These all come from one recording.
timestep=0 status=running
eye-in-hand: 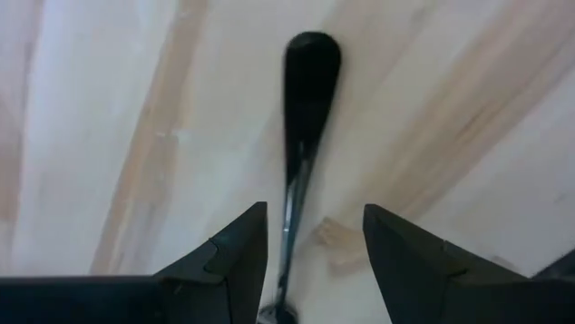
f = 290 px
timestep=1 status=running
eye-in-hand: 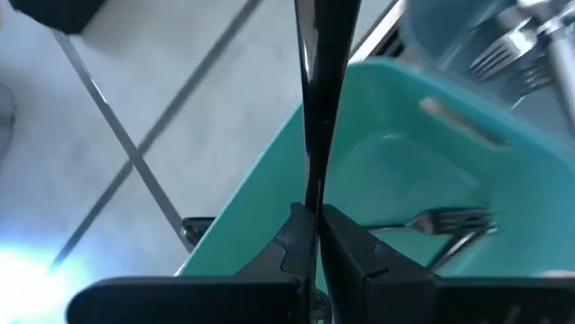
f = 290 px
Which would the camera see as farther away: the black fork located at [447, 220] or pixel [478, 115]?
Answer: I think the black fork located at [447, 220].
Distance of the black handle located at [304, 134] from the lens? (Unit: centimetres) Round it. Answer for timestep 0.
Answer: I'd say 11 centimetres.
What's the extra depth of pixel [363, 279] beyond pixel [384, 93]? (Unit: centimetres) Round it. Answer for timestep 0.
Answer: My estimate is 4 centimetres.
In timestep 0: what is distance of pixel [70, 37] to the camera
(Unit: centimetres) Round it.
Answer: I'd estimate 11 centimetres.
